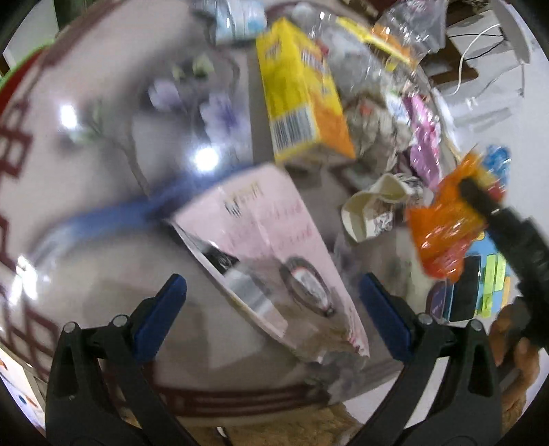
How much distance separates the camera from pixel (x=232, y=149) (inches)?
5.5 inches
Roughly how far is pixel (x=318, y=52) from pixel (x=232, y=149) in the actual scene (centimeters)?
11.1 centimeters
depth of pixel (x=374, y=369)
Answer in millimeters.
192 millimeters
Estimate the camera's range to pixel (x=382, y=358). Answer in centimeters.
19.8 centimeters
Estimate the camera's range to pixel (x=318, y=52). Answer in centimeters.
13.4 centimeters
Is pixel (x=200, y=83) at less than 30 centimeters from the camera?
Yes
